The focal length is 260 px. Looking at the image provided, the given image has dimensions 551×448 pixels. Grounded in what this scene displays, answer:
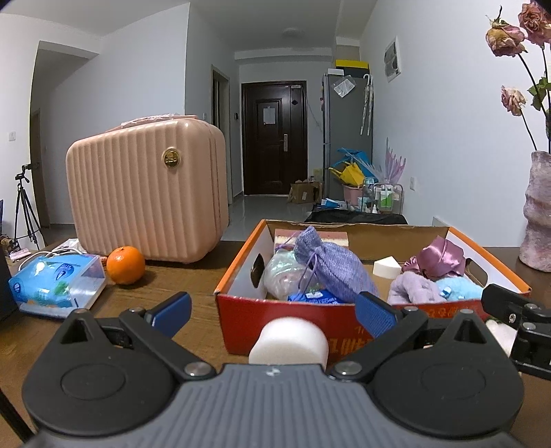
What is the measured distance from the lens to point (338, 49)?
2.926m

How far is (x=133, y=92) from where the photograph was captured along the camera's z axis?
7.543 ft

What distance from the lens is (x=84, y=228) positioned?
0.401 meters

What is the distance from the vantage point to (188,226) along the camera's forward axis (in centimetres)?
37.7

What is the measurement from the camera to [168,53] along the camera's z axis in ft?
7.008

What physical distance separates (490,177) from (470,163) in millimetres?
172

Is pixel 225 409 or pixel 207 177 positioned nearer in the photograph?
pixel 225 409

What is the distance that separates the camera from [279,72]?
4.027 meters

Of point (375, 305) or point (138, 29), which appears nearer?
point (375, 305)

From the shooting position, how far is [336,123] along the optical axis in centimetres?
265.4

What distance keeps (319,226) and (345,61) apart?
3.035 m

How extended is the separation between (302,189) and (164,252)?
149.64 inches

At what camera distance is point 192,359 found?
0.064 m

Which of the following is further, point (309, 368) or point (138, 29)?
point (138, 29)

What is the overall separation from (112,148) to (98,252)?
201mm

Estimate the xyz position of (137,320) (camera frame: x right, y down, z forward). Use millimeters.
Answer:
(-51, 34, 83)

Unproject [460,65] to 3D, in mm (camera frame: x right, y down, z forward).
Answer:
(885, -781, 786)
